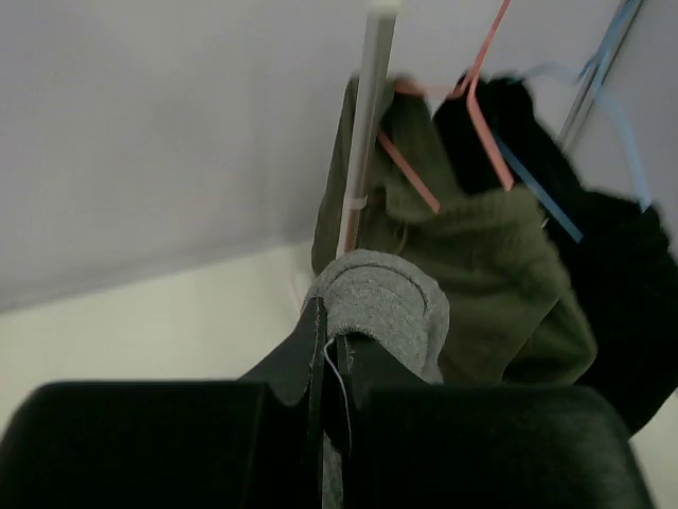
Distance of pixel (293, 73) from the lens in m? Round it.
0.60 metres.

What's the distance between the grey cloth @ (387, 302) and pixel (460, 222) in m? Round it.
0.23 metres.

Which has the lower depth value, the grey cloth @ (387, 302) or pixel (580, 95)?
The grey cloth @ (387, 302).

